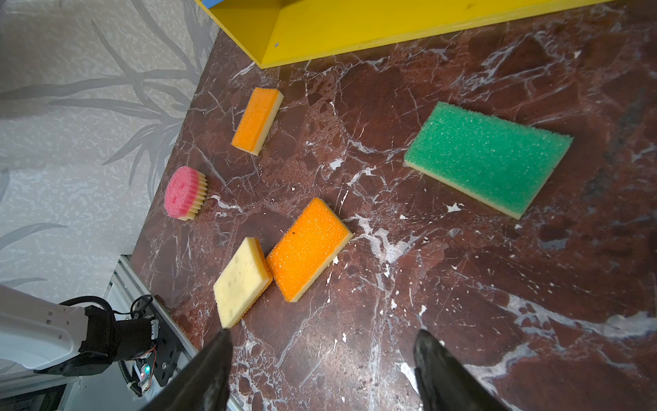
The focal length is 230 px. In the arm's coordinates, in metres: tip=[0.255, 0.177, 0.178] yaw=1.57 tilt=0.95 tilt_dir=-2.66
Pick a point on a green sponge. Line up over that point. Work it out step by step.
Green sponge: pixel (496, 159)
Spot straight below the gripper: (415, 314)
Gap right in the image ~ 0.090 m
Gap up in the image ~ 0.124 m
Image right, in the arm's axes = (cos(yaw), sin(yaw)) = (cos(1.57), sin(1.57)) = (0.001, 1.000)
Image up, in the arm's axes = (-sin(yaw), cos(yaw)) = (-1.000, 0.001)
Move = gap right * image right + gap up * image up = 0.090 * (0.001, 1.000) + 0.124 * (-1.000, 0.001) = (-0.124, 0.090) m
Goal = tip + move = (0.255, 0.177) + (-0.124, 0.090) = (0.131, 0.267) m
Distance to move = sqrt((-0.124)**2 + 0.090**2) = 0.153 m
Lined up to begin with (within 0.02 m)? 0.153 >= 0.02, so no
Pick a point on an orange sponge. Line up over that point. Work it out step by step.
Orange sponge: pixel (318, 236)
Spot straight below the gripper: (415, 314)
Gap right in the image ~ -0.101 m
Gap up in the image ~ 0.081 m
Image right, in the arm's axes = (cos(yaw), sin(yaw)) = (cos(1.57), sin(1.57)) = (0.001, 1.000)
Image up, in the arm's axes = (-sin(yaw), cos(yaw)) = (-1.000, 0.001)
Move = gap right * image right + gap up * image up = -0.101 * (0.001, 1.000) + 0.081 * (-1.000, 0.001) = (-0.081, -0.101) m
Goal = tip + move = (0.255, 0.177) + (-0.081, -0.101) = (0.174, 0.076) m
Distance to move = sqrt((-0.081)**2 + (-0.101)**2) = 0.129 m
Lined up to begin with (within 0.02 m)? 0.129 >= 0.02, so no
